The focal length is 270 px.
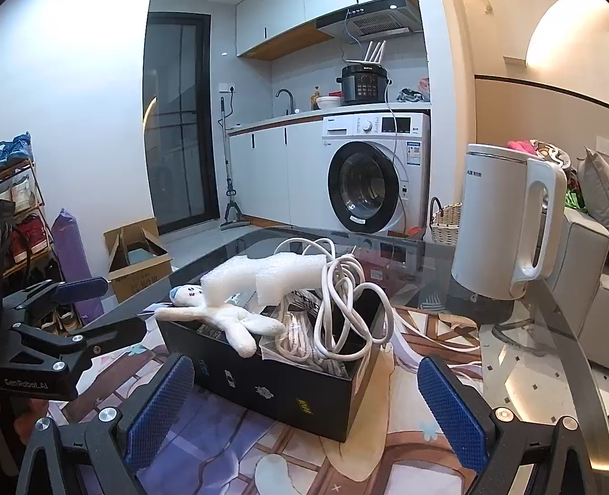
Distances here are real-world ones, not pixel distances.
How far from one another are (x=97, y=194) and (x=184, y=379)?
1.57 meters

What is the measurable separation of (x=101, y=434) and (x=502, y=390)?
29.6 cm

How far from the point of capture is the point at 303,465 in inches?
5.77

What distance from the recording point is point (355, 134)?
131.9 centimetres

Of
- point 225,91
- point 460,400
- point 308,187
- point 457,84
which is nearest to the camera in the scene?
point 460,400

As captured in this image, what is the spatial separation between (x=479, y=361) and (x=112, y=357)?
0.42m

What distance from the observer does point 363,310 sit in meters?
0.25

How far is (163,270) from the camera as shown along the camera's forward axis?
3.913 ft

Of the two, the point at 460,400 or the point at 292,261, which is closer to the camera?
the point at 460,400

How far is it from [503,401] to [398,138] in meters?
1.21

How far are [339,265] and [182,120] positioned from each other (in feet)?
7.81

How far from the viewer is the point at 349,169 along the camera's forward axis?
1.44m

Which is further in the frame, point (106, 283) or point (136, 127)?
point (136, 127)

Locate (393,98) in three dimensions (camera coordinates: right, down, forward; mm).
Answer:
(493, -867, 1333)

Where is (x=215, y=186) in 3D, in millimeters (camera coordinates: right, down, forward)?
(-816, -579, 2384)

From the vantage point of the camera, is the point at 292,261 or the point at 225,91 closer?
the point at 292,261

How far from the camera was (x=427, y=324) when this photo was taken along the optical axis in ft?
0.96

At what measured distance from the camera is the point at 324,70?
1.96 metres

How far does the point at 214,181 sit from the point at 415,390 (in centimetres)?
246.9

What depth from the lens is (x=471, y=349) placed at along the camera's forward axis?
24.3cm

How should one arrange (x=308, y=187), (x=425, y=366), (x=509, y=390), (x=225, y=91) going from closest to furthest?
(x=425, y=366) < (x=509, y=390) < (x=308, y=187) < (x=225, y=91)

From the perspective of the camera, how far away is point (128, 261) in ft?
3.77

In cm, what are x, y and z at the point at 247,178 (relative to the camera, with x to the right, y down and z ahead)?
(-48.7, -60.2, 225.9)
